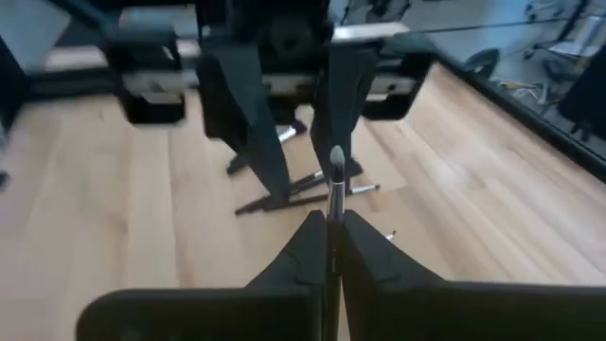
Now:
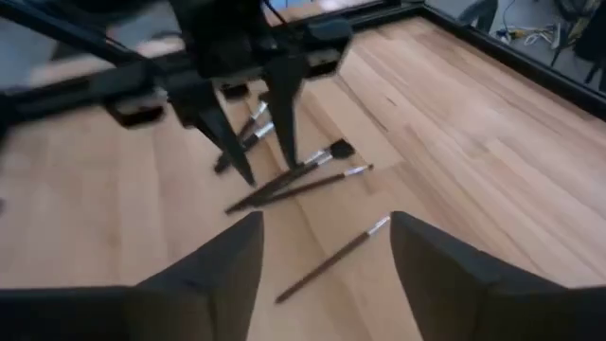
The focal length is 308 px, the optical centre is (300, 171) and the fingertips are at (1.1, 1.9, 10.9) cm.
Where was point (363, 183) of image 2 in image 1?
[369, 201]
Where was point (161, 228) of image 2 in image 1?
[170, 223]
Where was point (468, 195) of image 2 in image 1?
[466, 225]
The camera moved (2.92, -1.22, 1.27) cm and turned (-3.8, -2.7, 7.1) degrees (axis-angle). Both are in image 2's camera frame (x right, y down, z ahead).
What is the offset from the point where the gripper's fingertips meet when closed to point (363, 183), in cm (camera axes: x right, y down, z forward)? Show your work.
In image 1: (369, 201)
Lens distortion: small
With the camera's turn undone = (369, 201) rotated by (3.8, 2.7, -7.1) degrees = (386, 171)
Shift in x = 386 - 363 = 23 px
Pixels from centre = 386 - 300 = 86 px
Depth = (focal length × move right - pixels from centre × move ahead) / shift = (308 × 2.92 - 86 × 1.27) / 23 = (899.36 - 109.22) / 23 = 790.14 / 23 = 34.4 cm
Right of the camera = (x - centre x) × depth / focal length = (363 - 300) × 34.4 / 308 = 7.0 cm
Down from the camera = (y - centre y) × depth / focal length = (183 - 171) × 34.4 / 308 = 1.3 cm
From the fingertips = (right, down, depth) - fingertips = (7.0, 1.3, 34.4) - (1.1, 1.9, 10.9) = (5.9, -0.6, 23.5) cm
Between the fingers? no
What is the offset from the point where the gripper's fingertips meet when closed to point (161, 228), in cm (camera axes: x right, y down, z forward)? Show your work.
In image 1: (170, 223)
Lens distortion: small
With the camera's turn undone = (170, 223) rotated by (3.8, 2.7, -7.1) degrees = (194, 216)
Shift in x = 194 - 161 = 33 px
Pixels from centre = 194 - 300 = -106 px
Depth = (focal length × move right - pixels from centre × move ahead) / shift = (308 × 2.92 - (-106) × 1.27) / 33 = (899.36 - (-134.62)) / 33 = 1033.98 / 33 = 31.3 cm
Right of the camera = (x - centre x) × depth / focal length = (161 - 300) × 31.3 / 308 = -14.1 cm
Down from the camera = (y - centre y) × depth / focal length = (228 - 171) × 31.3 / 308 = 5.8 cm
From the fingertips = (right, down, depth) - fingertips = (-14.1, 5.8, 31.3) - (1.1, 1.9, 10.9) = (-15.2, 3.9, 20.4) cm
Between the fingers? no
